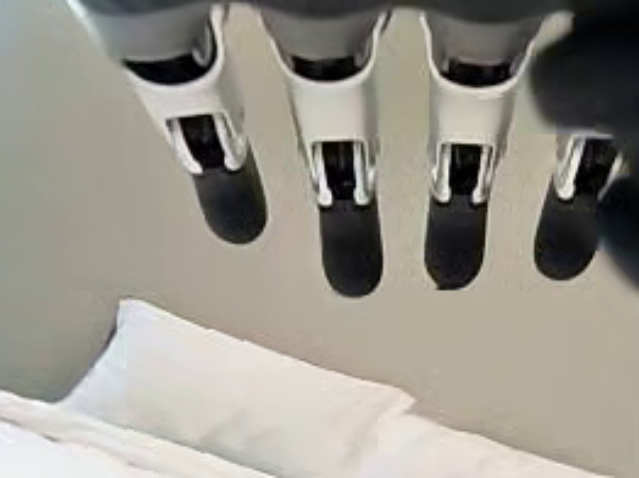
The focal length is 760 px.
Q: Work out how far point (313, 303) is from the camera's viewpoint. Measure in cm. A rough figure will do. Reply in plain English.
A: Point (313, 303) has a depth from the camera of 125 cm.
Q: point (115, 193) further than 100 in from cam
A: No.
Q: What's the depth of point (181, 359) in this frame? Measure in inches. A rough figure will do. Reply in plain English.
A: Measured from the camera, point (181, 359) is 48 in away.
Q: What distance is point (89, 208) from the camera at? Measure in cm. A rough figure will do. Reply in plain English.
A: The distance between the lens and point (89, 208) is 131 cm.
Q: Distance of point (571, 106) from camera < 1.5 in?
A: No.
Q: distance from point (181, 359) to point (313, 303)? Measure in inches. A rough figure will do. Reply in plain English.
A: A string stretched from point (181, 359) to point (313, 303) would measure 9 in.
